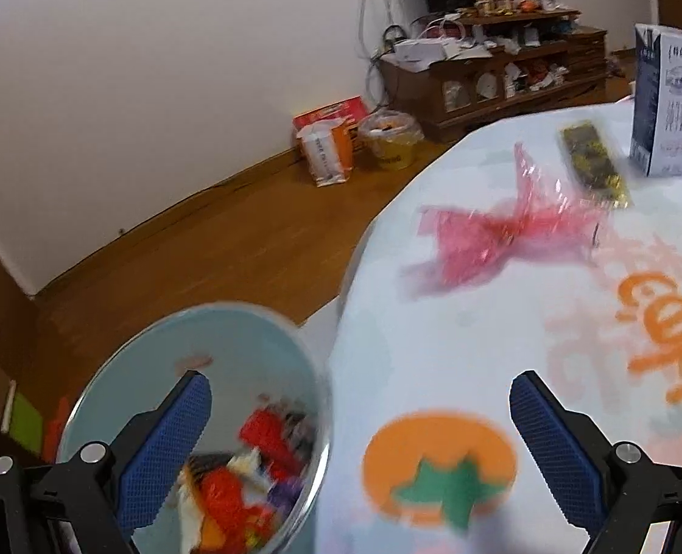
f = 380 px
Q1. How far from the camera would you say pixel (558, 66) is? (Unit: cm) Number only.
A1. 163.2

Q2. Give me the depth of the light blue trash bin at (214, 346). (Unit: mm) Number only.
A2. 301

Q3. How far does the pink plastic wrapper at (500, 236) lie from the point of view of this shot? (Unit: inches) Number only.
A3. 7.6

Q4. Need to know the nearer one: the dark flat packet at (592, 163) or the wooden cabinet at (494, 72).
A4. dark flat packet

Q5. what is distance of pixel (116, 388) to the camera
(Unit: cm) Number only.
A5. 26.8

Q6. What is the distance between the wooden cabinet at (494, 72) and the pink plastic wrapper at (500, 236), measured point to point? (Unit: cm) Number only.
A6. 176.8

